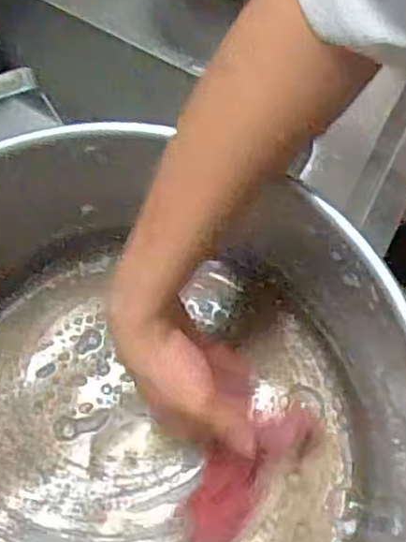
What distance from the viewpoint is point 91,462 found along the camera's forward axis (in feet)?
1.76

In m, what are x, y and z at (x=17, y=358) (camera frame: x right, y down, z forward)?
(-0.155, 0.071, 0.563)

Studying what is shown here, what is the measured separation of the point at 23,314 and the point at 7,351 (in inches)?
1.28

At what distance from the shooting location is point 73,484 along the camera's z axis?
20.90 inches

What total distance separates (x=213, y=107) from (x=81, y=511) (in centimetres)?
33.7

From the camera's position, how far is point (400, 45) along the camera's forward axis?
0.924 ft

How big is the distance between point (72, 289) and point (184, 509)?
0.651 feet

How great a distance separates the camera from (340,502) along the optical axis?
512mm

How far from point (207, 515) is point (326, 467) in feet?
0.32

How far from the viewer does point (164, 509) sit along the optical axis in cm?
52.0

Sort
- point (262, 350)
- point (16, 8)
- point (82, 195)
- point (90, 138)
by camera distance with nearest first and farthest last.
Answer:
1. point (90, 138)
2. point (82, 195)
3. point (262, 350)
4. point (16, 8)

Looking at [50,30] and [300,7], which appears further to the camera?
[50,30]

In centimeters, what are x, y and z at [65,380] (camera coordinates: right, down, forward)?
(-11.3, 8.8, 55.8)

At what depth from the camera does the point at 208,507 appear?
1.704 feet

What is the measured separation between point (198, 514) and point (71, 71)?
1.882 feet

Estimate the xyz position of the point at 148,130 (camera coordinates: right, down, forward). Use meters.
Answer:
(-0.036, -0.093, 0.428)

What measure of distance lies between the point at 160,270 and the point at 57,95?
1.838 ft

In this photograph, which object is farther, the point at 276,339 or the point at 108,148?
the point at 276,339

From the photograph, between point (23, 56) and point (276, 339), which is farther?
point (23, 56)

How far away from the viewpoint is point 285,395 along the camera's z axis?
54.2cm

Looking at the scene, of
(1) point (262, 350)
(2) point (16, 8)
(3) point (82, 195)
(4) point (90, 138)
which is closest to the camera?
(4) point (90, 138)

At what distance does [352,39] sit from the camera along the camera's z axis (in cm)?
28.6

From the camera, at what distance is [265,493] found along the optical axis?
52.0 centimetres
